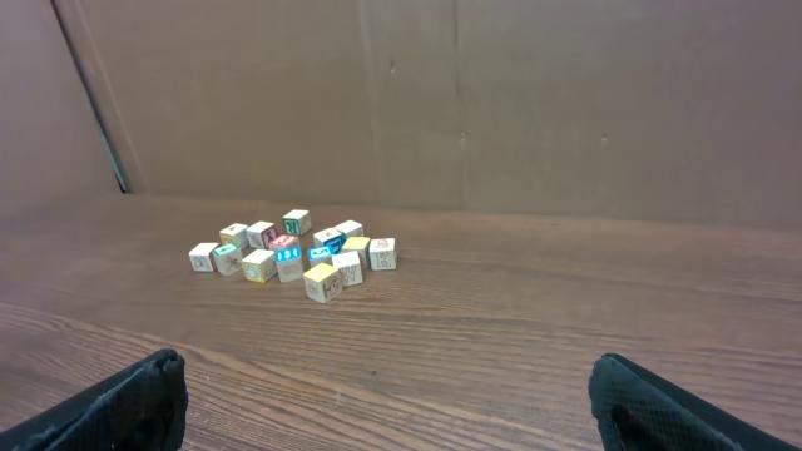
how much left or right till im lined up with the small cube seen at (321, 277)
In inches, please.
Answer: left 3.4 in
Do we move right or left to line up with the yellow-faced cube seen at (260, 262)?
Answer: left
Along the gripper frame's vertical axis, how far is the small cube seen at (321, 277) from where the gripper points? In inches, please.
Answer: down 6.7 in
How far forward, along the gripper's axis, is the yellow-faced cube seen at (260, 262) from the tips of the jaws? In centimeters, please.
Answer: 36.3 cm
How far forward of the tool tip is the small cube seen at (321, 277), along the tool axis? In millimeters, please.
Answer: 314 mm
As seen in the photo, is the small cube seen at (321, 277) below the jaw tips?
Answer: no
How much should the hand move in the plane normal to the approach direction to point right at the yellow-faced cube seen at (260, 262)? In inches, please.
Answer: left 6.8 in, then down 7.1 in
